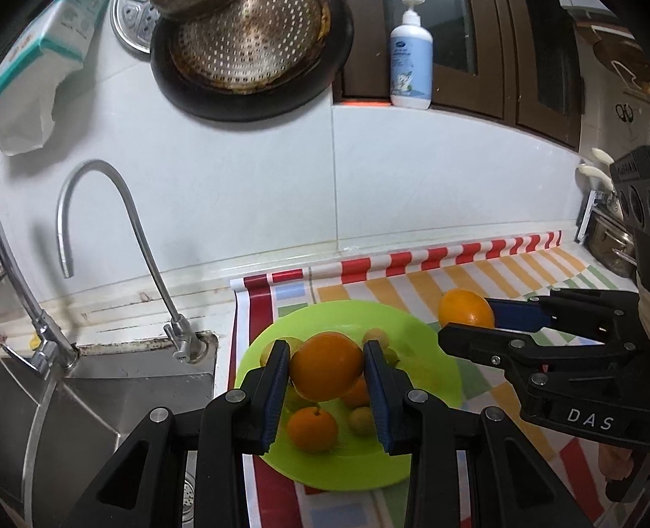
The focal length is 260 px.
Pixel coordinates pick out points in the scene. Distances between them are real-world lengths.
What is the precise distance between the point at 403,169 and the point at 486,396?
30.0cm

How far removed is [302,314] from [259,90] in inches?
10.14

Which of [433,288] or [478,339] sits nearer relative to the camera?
[478,339]

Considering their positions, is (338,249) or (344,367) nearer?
(344,367)

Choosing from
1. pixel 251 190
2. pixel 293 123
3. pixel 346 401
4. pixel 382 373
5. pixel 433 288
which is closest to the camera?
pixel 382 373

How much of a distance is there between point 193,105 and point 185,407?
0.337 metres

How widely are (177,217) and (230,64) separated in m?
0.202

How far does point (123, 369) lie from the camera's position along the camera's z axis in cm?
26.7

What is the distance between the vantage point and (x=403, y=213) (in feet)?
1.218

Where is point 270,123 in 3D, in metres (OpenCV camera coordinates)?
(-0.064, -0.166, 0.270)

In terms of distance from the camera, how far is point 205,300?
13.94 inches

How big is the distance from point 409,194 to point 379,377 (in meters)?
0.321

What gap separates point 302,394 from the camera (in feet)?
0.346

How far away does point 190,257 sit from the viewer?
1.098 feet

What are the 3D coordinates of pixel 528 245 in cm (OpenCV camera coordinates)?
(43.7, -4.7, 43.6)

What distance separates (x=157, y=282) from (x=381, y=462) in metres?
0.275

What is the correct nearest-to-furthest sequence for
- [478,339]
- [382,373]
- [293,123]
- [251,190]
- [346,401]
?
1. [382,373]
2. [478,339]
3. [346,401]
4. [293,123]
5. [251,190]

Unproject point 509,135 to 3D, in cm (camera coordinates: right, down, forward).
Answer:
(31.4, -22.8, 32.7)

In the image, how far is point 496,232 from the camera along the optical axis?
42.2cm

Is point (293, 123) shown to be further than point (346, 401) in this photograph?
Yes

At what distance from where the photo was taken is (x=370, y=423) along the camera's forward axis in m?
0.182

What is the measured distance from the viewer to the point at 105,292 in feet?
1.038

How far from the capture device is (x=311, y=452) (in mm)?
165
